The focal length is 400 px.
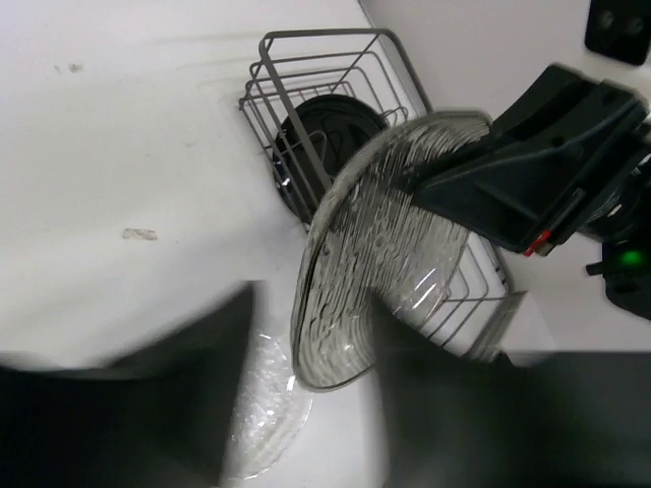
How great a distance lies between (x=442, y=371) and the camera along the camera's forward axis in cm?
7.1

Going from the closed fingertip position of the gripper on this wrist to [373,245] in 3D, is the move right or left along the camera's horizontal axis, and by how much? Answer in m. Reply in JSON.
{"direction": "right", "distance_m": 0.028}

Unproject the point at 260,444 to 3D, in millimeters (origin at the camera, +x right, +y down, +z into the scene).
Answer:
(-63, 193, 388)

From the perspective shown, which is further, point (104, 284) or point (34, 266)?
point (104, 284)

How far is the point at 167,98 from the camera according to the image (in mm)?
420

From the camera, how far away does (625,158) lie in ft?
0.703

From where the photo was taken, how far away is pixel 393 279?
205mm

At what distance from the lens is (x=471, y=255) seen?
28.82 inches

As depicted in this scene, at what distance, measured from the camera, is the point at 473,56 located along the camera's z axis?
2.286 feet

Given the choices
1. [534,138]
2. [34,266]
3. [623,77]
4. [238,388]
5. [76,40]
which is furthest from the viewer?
[623,77]

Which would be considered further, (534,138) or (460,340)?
(460,340)

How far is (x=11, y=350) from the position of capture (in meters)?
0.288

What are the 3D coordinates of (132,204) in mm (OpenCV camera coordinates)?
(-179, -40, 369)

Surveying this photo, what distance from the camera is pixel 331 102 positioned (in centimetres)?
42.2

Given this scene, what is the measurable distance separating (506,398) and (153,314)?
36.8cm

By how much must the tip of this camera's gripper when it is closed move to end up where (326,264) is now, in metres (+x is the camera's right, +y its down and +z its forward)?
(0.006, -0.010, 0.005)

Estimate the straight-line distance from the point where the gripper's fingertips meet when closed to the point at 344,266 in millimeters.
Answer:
23

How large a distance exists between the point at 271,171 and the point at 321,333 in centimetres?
34.8

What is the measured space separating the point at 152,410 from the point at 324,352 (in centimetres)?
12.4

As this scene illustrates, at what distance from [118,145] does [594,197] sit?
0.385 m

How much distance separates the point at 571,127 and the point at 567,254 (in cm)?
63.4

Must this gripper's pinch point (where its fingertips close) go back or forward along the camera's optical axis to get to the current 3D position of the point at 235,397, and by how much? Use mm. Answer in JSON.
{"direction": "back", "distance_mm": 44}

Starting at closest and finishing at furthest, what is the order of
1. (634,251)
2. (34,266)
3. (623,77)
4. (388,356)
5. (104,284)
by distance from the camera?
(388,356) < (634,251) < (34,266) < (104,284) < (623,77)

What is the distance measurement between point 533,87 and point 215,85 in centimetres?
35.3

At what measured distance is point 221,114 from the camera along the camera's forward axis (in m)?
0.458

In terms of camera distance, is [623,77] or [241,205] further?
[623,77]

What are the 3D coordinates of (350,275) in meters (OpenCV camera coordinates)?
(0.011, 0.012, 0.173)
